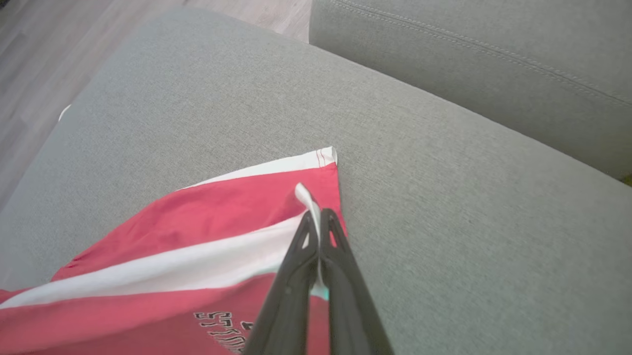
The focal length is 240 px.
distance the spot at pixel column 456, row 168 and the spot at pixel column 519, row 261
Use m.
0.093 meters
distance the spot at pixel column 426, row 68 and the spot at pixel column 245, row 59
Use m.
0.257 meters
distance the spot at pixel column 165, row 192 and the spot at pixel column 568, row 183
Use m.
0.408 meters
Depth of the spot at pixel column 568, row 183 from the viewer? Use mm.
210 millimeters
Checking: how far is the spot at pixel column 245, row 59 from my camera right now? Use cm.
32.5 centimeters
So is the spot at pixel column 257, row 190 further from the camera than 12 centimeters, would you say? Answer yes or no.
yes
